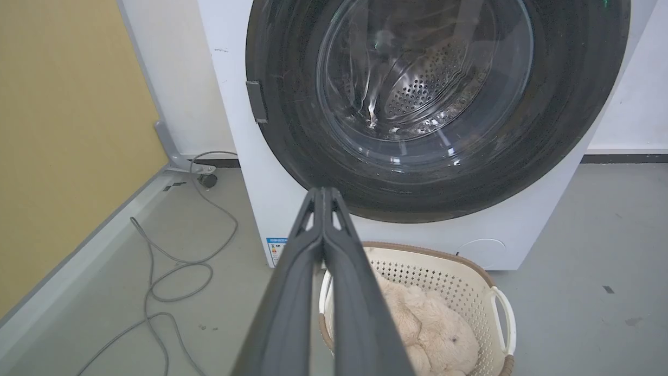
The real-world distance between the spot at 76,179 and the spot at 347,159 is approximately 748 mm.
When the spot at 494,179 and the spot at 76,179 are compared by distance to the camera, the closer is the spot at 494,179.
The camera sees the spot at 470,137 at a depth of 442 mm.
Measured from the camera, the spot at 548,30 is 312 mm away.
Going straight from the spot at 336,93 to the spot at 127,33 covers 823 mm.
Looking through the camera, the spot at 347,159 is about 459 mm away.
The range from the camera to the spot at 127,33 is 788 mm.
